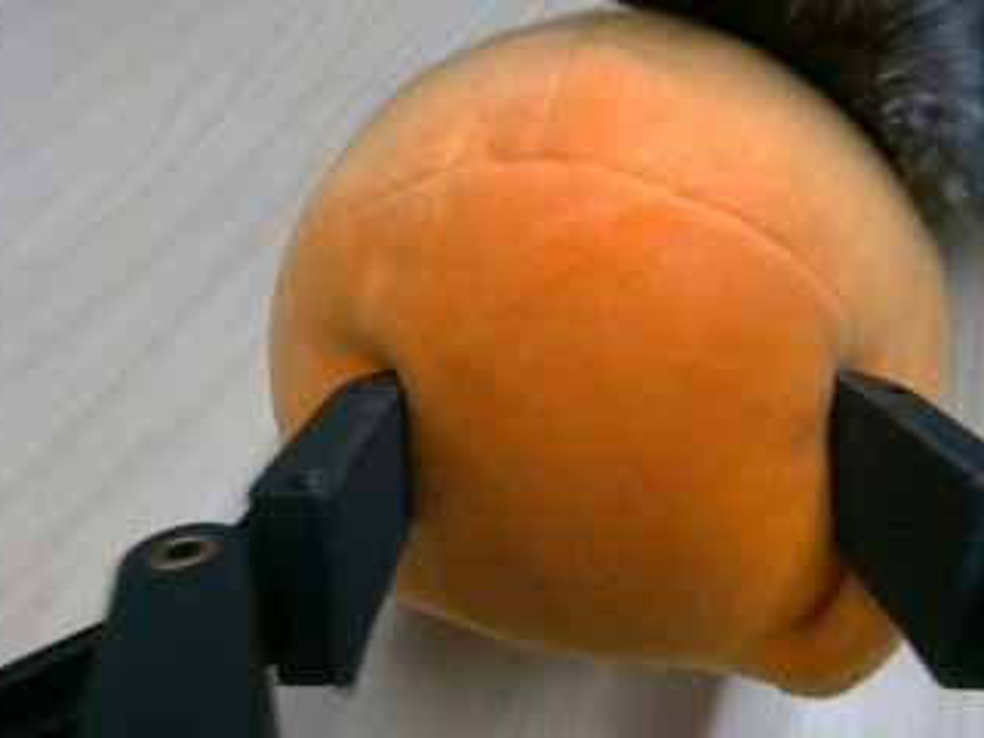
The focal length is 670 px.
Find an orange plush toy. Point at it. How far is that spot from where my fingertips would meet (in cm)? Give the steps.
Where the fingertips would meet: at (613, 413), depth ≈ 11.4 cm
Orange plush toy: at (613, 238), depth ≈ 8.2 cm
Forward = object depth − fingertip depth = 8.2 − 11.4 = -3.2 cm
Right of the fingertips ≈ -0.3 cm
Down from the fingertips ≈ -2.4 cm
Total distance = √(forward² + right² + down²) = √((-3.2)² + (-0.3)² + (-2.4)²) = 4.0 cm
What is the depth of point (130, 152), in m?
0.260
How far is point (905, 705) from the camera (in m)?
0.141
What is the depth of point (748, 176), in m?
0.086
